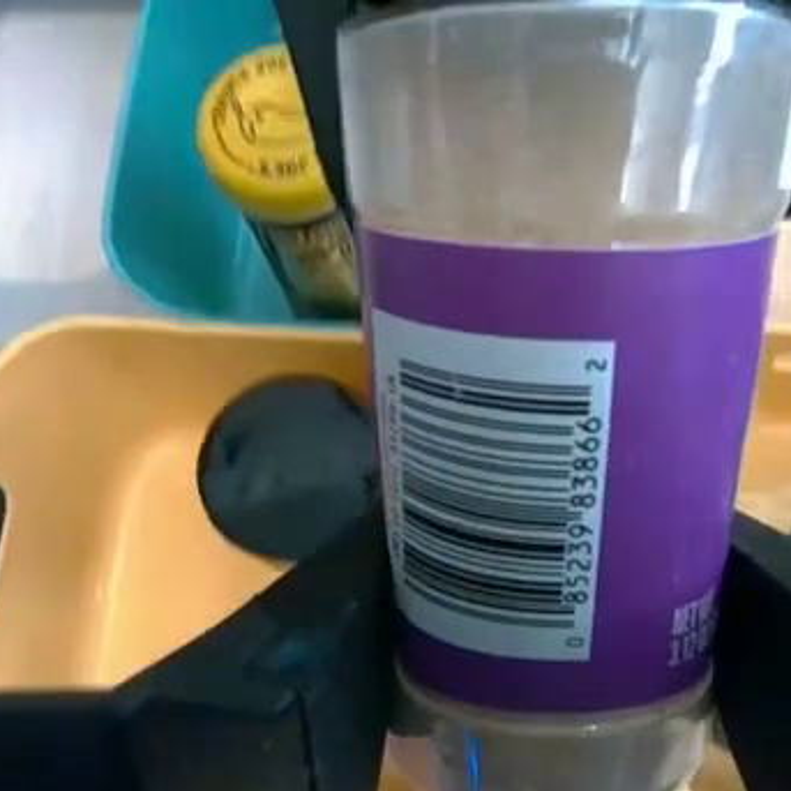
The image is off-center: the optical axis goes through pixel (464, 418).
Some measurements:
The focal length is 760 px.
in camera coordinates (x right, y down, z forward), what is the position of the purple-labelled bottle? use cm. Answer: (0.9, -2.2, 5.9)
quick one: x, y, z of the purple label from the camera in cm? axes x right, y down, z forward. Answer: (0.9, -0.5, 6.5)
